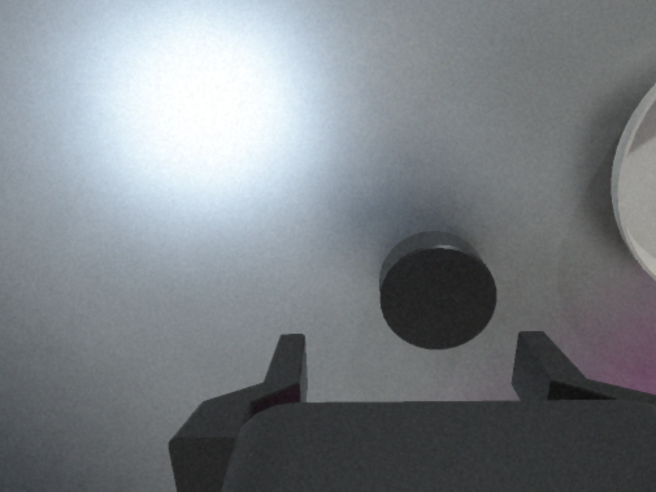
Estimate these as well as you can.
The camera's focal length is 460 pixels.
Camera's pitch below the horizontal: 71°
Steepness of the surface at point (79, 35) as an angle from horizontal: 0°
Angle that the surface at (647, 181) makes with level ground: 0°
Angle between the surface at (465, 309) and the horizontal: 0°
